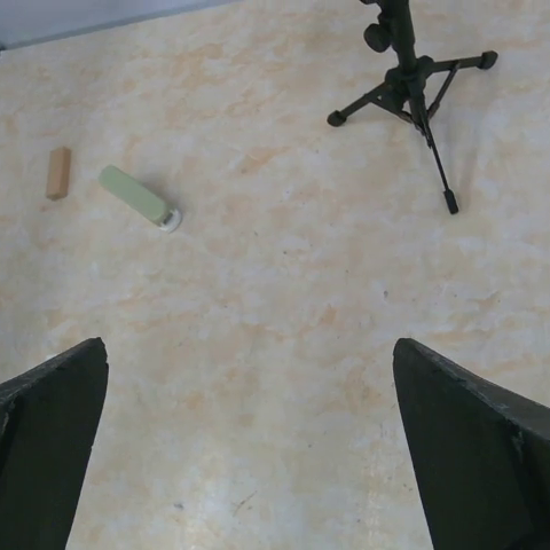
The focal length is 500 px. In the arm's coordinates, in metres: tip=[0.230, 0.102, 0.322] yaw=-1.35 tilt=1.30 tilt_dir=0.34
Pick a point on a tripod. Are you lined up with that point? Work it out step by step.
Tripod: at (389, 33)
Spot straight below the gripper: (402, 440)
Gap right in the image: about 0.043 m (as if seen from straight overhead; perspective puts the point's pixel left of the landing spot)
Gap up in the image: about 0.273 m
Image right, in the arm's axes = (cos(yaw), sin(yaw)) = (cos(-1.35), sin(-1.35)) = (0.219, -0.976)
Image up, in the arm's axes = (-sin(yaw), cos(yaw)) = (0.976, 0.219)
Move = gap right * image right + gap up * image up = 0.043 * (0.219, -0.976) + 0.273 * (0.976, 0.219) = (0.276, 0.018) m
Target = tip + move = (0.230, 0.102) + (0.276, 0.018) = (0.506, 0.120) m
Distance to move = sqrt(0.276^2 + 0.018^2) = 0.277 m
Lined up (within 0.02 m)? 0.277 >= 0.02, so no
